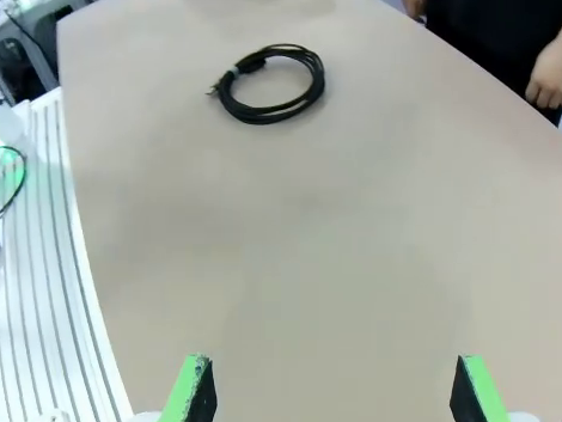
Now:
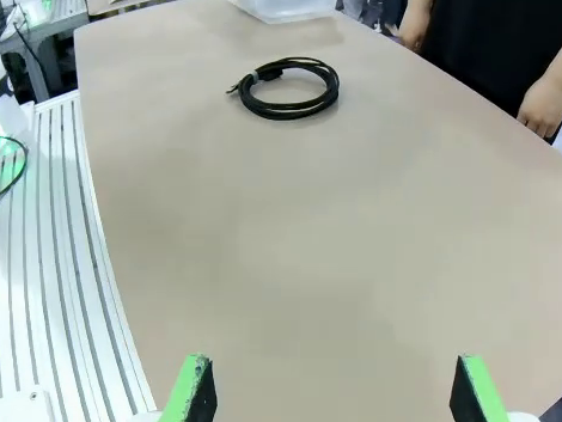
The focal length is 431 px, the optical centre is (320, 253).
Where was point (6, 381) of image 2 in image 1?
[29, 405]
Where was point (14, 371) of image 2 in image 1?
[35, 392]
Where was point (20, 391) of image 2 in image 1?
[42, 414]
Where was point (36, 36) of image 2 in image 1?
[30, 19]
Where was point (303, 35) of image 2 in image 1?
[291, 7]
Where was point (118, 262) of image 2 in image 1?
[107, 306]
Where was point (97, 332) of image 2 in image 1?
[105, 351]
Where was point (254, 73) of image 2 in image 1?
[234, 69]
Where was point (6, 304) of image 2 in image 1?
[20, 325]
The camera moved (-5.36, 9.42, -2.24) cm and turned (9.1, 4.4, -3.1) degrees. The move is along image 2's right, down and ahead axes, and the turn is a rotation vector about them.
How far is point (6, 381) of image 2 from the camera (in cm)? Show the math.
Match in image 1: (29, 405)
Lens distortion: too large to triangulate
Estimated depth ≈ 44.0 cm
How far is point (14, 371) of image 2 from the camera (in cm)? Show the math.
Match in image 1: (35, 392)
Lens distortion: too large to triangulate
Estimated depth ≈ 45.2 cm
